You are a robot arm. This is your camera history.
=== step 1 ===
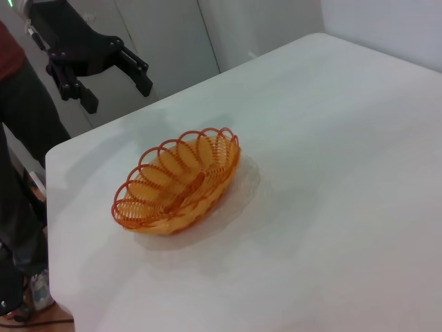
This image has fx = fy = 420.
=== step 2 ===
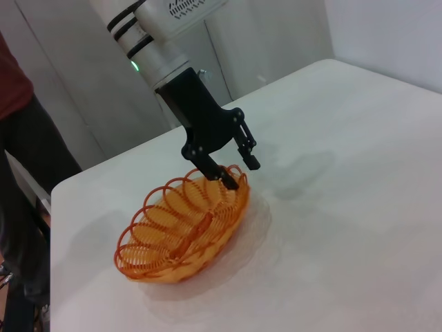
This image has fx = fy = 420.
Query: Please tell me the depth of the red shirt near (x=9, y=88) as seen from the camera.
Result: 120.5 centimetres
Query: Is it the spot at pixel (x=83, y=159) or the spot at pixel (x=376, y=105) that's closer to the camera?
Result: the spot at pixel (x=376, y=105)
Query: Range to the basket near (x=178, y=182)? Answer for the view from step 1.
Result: 56.6 centimetres
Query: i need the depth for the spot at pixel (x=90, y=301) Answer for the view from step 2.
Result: 49.0 centimetres
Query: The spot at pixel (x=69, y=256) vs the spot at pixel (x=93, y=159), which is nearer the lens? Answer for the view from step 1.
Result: the spot at pixel (x=69, y=256)
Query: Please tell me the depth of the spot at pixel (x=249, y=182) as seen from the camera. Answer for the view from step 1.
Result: 54.9 centimetres
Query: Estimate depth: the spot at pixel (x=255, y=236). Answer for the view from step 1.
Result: 46.5 centimetres
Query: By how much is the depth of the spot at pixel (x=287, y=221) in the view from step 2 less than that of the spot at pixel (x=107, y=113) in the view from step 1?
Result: 167.8 centimetres
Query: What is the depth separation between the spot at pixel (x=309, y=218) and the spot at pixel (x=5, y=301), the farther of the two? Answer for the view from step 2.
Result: 123.2 centimetres
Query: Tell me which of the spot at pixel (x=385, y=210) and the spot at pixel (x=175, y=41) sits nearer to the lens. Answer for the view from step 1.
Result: the spot at pixel (x=385, y=210)
